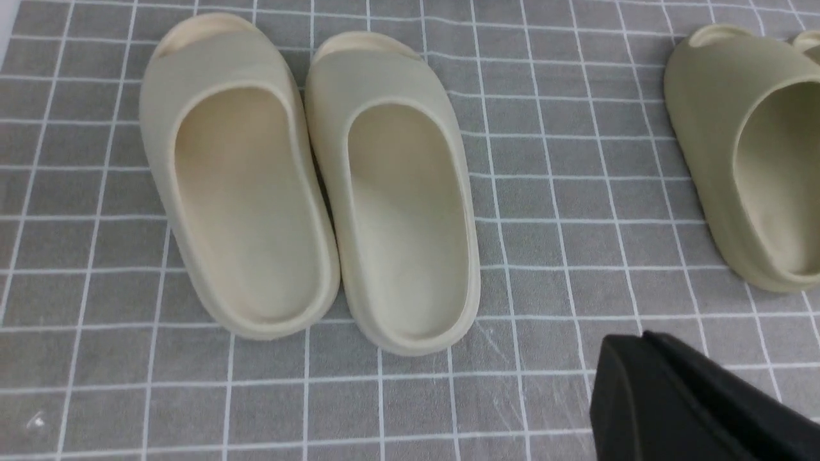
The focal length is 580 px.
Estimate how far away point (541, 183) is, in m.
0.460
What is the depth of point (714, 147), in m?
0.443
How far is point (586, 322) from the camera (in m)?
0.418
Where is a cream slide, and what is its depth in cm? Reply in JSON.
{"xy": [226, 141], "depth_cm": 41.8}
